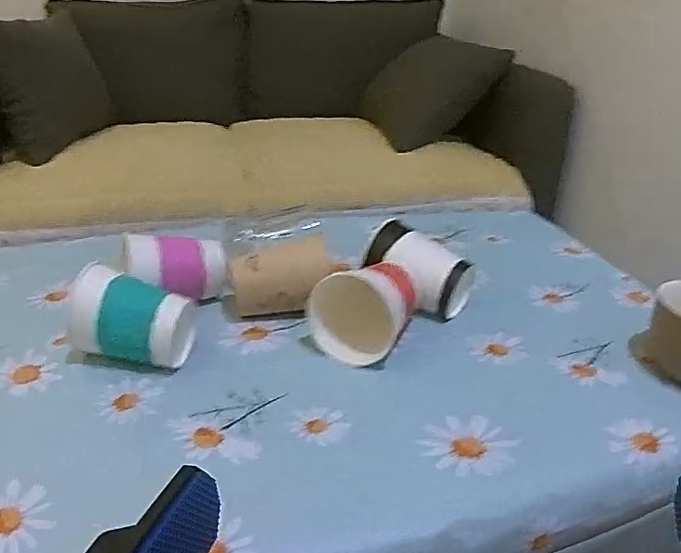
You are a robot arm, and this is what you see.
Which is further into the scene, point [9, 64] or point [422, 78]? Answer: point [422, 78]
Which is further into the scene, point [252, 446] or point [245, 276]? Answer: point [245, 276]
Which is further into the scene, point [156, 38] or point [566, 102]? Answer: point [156, 38]
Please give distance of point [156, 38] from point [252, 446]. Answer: approx. 123.9 centimeters
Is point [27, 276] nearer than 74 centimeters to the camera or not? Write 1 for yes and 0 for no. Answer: 1
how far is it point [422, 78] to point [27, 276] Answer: approx. 97.3 centimeters
